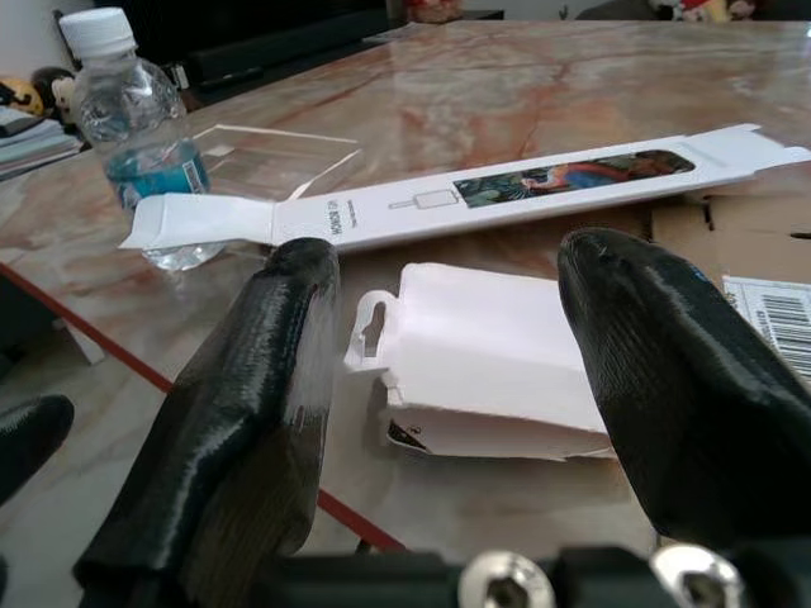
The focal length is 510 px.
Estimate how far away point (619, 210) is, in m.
0.28
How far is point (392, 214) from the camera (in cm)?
26.1
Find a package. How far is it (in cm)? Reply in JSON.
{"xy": [477, 361], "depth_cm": 17.1}
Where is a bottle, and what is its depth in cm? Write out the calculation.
Position in the image: (128, 107)
Edge pixels: (77, 123), (176, 90)
Size in the image = √((176 − 77)² + (123 − 90)²) = 104 px
Physical size ≈ 4.9 cm
Depth = focal length × physical size / size in the image = 510 × 4.9 / 104 = 24.0 cm
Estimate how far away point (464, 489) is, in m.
0.16
